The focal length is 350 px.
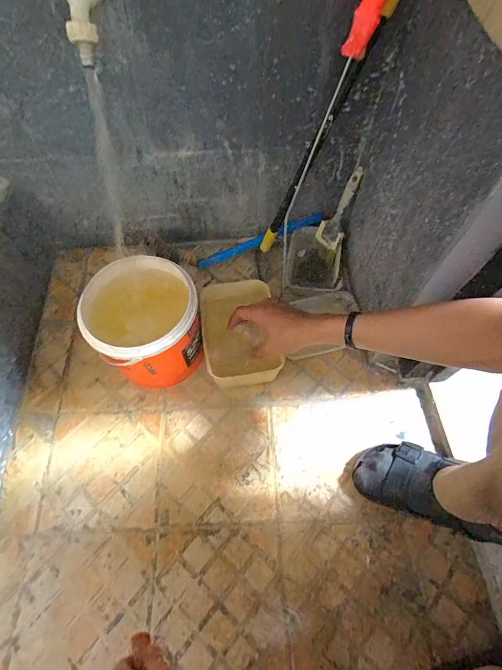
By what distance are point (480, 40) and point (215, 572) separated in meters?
0.742

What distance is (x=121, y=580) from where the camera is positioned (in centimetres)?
54.6

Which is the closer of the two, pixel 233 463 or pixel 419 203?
pixel 419 203

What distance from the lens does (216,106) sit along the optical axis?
0.595 metres

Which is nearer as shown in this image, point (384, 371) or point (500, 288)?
point (500, 288)

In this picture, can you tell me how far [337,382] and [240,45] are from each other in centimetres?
59.3

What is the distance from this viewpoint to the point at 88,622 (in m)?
0.518

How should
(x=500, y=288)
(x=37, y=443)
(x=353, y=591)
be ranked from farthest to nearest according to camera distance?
(x=37, y=443)
(x=353, y=591)
(x=500, y=288)

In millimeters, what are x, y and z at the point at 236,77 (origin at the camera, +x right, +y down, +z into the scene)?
(-24, -413, 562)

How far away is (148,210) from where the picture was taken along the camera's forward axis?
0.759 metres

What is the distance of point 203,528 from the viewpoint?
0.580 metres

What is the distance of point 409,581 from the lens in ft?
1.780

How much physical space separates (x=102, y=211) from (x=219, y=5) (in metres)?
0.427

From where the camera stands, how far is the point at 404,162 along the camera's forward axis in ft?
1.702

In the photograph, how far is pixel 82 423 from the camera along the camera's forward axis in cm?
65.4

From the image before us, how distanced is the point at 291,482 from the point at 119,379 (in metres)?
0.378

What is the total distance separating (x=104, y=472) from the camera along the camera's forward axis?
2.003 ft

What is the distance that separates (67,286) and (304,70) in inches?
25.13

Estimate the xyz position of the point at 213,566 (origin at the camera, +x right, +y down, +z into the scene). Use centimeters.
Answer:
(-6.1, 36.2, 55.5)

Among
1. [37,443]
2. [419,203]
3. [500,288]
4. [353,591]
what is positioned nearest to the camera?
[500,288]

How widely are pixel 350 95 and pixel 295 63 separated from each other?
0.108 meters

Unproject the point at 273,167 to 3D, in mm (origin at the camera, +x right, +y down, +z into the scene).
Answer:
(43, -330, 695)

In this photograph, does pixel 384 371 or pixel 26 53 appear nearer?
pixel 26 53
